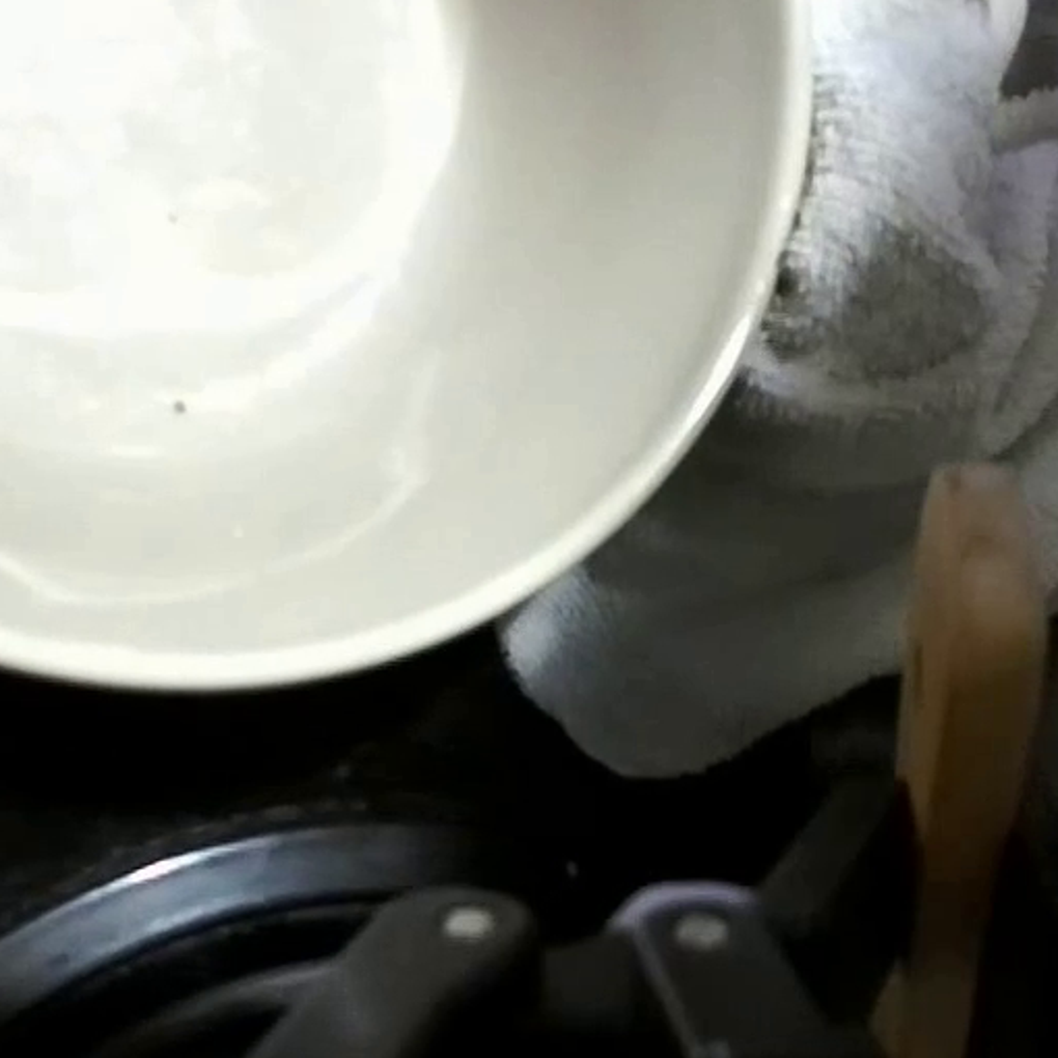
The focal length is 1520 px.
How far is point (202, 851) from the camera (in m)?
0.275
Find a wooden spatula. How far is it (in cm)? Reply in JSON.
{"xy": [973, 627], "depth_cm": 13.9}
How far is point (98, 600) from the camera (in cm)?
19.3
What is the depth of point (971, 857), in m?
0.150
